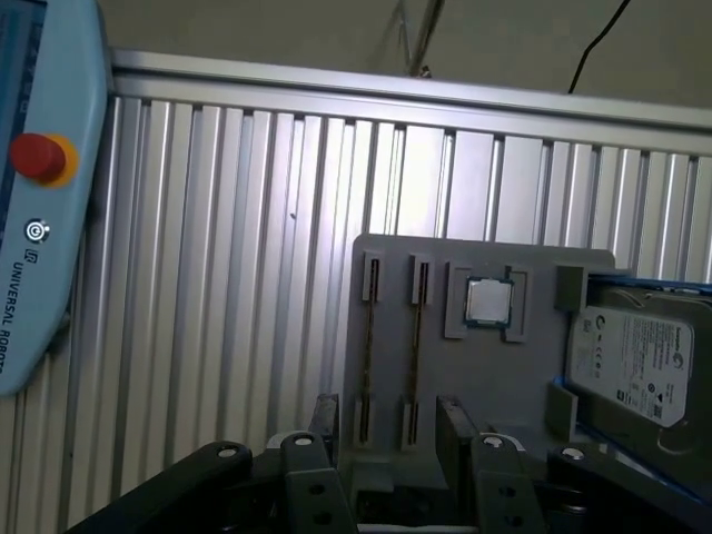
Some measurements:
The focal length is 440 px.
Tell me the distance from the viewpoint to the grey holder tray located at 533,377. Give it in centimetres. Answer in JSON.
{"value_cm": 34}
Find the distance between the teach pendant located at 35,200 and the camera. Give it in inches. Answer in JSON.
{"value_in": 12}
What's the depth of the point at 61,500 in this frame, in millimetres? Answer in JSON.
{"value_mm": 347}
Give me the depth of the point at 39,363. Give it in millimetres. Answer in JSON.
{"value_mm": 342}
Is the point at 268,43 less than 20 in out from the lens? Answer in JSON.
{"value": false}
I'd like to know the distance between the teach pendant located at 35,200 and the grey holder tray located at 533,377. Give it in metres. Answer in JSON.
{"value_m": 0.38}
